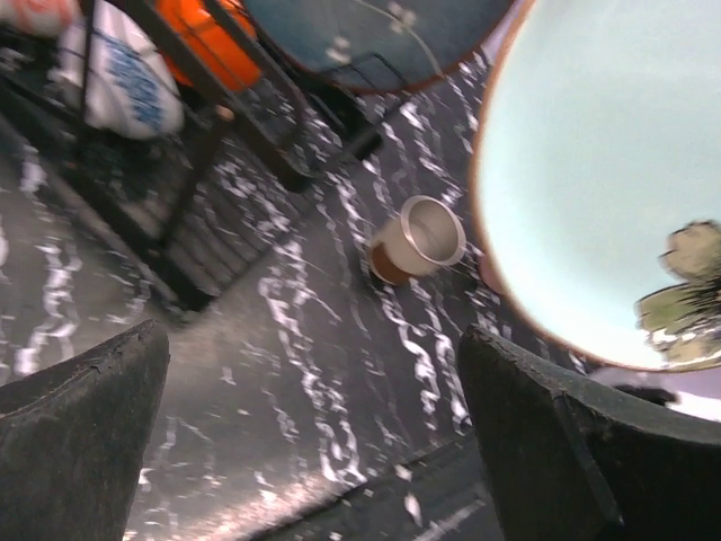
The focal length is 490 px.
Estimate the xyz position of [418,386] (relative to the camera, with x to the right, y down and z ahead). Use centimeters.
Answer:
(6.3, 12.7, 54.0)

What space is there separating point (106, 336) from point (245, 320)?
0.406 feet

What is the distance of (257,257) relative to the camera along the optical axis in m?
0.491

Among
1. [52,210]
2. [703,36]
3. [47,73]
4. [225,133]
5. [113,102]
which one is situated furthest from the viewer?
[47,73]

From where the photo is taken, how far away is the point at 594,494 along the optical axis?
8.0 centimetres

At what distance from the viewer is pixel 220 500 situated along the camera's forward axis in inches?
15.46

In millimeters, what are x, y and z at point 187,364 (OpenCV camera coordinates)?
(-152, 83, 417)

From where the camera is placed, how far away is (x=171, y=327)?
42.1 cm

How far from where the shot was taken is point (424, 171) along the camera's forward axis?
26.40 inches

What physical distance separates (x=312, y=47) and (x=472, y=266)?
1.317 ft

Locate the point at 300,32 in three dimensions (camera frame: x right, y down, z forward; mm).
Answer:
(-40, -158, 322)

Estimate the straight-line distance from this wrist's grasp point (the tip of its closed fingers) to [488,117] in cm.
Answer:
9.6

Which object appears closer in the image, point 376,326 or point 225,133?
point 225,133

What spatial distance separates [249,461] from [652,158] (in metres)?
0.369

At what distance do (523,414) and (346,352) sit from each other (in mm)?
407

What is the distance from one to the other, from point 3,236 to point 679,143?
17.74 inches

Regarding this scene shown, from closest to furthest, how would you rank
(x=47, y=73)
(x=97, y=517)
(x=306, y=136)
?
(x=97, y=517) → (x=47, y=73) → (x=306, y=136)

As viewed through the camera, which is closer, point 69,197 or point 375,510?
point 69,197

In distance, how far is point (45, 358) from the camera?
0.360 m

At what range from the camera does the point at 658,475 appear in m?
0.066

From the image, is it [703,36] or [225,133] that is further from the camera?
[225,133]

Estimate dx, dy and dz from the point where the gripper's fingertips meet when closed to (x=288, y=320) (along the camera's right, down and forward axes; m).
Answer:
(-0.057, 0.031, 0.336)

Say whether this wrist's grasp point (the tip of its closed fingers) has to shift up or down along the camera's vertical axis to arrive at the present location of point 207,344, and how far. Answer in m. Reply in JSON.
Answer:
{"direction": "down", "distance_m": 0.048}

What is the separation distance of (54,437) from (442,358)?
1.696 ft

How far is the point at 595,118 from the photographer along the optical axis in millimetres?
186

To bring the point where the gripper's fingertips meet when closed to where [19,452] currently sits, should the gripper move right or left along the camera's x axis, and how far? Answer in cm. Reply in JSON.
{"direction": "left", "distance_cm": 3.9}

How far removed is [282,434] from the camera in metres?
0.441
